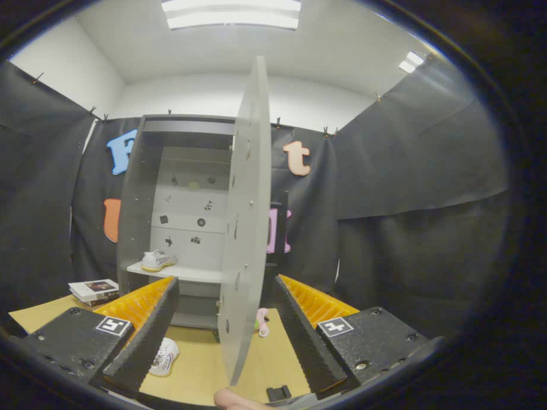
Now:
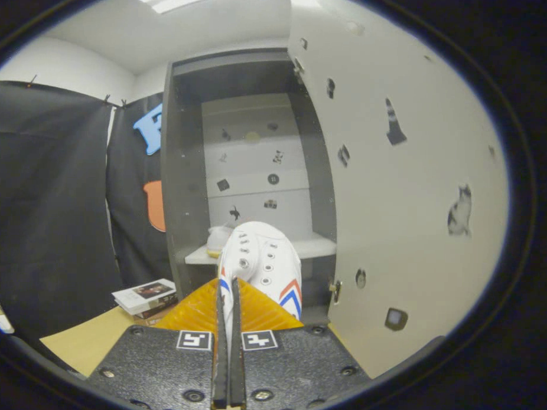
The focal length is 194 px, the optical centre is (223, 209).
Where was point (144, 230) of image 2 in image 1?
[98, 237]
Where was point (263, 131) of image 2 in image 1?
[203, 183]
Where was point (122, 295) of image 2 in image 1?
[76, 286]
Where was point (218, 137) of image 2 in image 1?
[168, 181]
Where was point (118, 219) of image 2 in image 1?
[78, 223]
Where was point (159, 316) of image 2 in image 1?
[102, 305]
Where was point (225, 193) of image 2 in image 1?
[164, 225]
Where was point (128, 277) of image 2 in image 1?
[79, 273]
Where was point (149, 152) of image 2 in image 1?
[114, 172]
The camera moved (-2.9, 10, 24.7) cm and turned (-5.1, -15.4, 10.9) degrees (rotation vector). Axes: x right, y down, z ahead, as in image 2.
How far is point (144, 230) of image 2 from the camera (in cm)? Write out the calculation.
In image 1: (98, 237)
Lens distortion: too large to triangulate
Estimated depth ~ 100.6 cm
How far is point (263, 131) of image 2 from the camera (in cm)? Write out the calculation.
In image 1: (203, 183)
Lens distortion: too large to triangulate
Estimated depth ~ 64.7 cm
